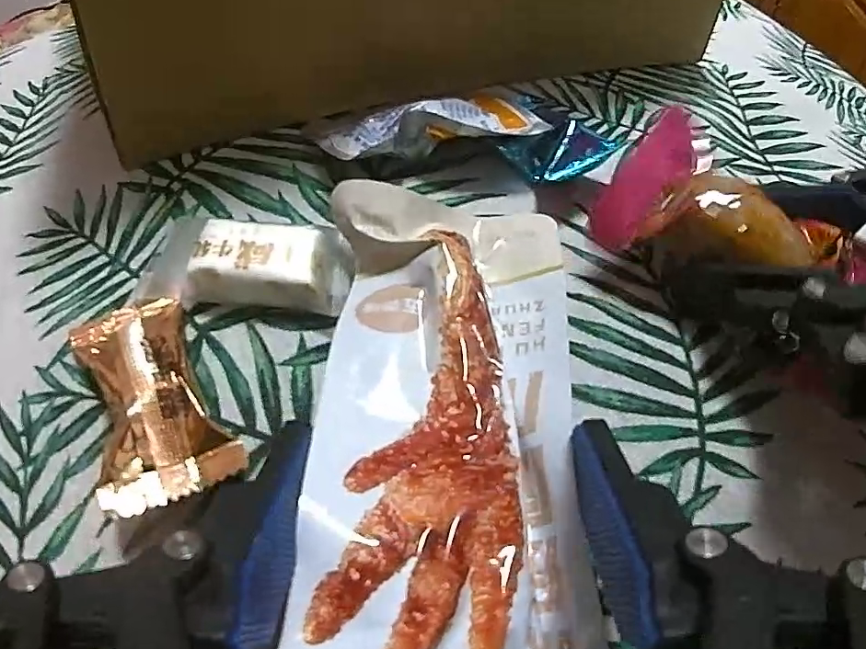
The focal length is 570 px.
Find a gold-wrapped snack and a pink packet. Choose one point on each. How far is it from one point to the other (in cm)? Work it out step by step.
Gold-wrapped snack: pixel (151, 405), depth ≈ 11.7 cm
Pink packet: pixel (649, 183), depth ≈ 16.0 cm
Difference in the image plane ≈ 14.2 cm
Depth difference = 16.0 - 11.7 = 4.3 cm
Distance = sqrt(difference in the image plane^2 + depth difference^2) = sqrt(14.2^2 + 4.3^2) = 14.8 cm
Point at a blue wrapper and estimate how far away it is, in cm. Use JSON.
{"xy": [563, 151], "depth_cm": 19.6}
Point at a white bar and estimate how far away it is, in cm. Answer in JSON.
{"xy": [259, 256], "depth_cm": 15.2}
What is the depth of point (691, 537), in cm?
7.4
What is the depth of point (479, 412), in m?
0.13
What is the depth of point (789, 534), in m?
0.12
